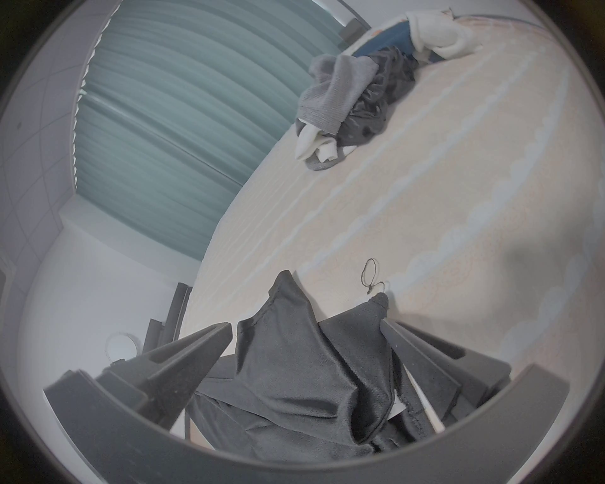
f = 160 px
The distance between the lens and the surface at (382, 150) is 0.19 metres.
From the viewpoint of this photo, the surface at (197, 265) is 2.34 metres away.
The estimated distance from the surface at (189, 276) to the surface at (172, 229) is 0.75 metres.
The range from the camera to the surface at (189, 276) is 2.15 metres.
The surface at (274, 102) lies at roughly 1.09 metres from the camera.
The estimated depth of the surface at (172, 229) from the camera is 1.86 metres.
